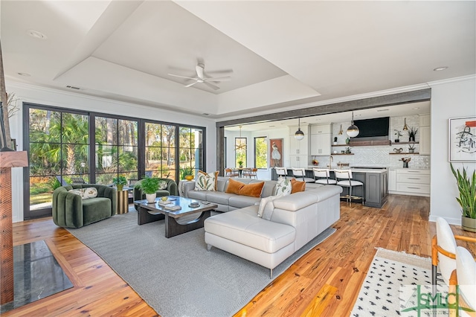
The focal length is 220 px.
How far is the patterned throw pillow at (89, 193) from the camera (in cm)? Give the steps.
Opposite edges: (83, 193), (97, 193)
Real size ≈ 28.2 cm
Size in pixels = 97 − 83 = 14 px
Distance = focal length × real size ÷ size in pixels = 220 × 28.2 ÷ 14 = 443.1 cm
